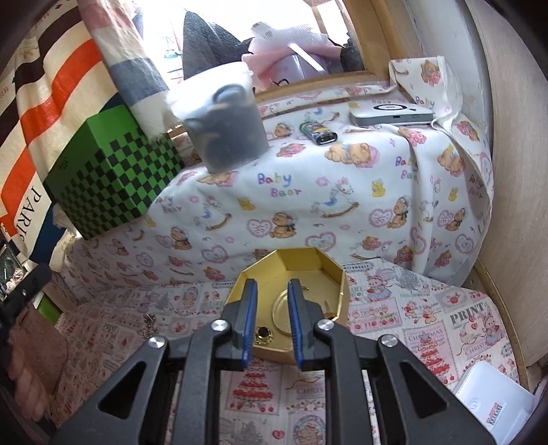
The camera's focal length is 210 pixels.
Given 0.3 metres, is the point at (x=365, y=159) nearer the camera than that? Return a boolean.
true
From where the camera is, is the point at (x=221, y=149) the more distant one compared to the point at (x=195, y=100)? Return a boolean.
true
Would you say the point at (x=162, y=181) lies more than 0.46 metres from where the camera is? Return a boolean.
false
